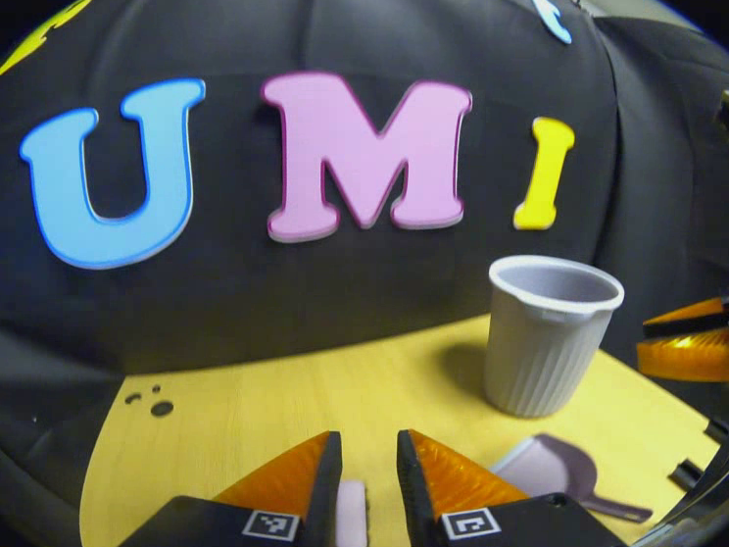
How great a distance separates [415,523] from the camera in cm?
5.8

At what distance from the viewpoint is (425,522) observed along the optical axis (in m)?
0.056

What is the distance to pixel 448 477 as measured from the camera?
0.080 metres

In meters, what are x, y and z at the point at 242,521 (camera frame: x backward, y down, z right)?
(-0.048, 0.067, -0.030)

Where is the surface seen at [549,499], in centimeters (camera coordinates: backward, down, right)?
(-5.3, 6.9, 5.2)

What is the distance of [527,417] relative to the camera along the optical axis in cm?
32.0

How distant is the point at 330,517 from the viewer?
0.205ft

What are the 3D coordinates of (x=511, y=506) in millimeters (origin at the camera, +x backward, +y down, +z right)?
(-53, 68, 40)

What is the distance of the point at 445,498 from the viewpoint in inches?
2.67

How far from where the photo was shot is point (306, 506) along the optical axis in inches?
2.51

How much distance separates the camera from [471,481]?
76mm

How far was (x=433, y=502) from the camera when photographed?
0.066m
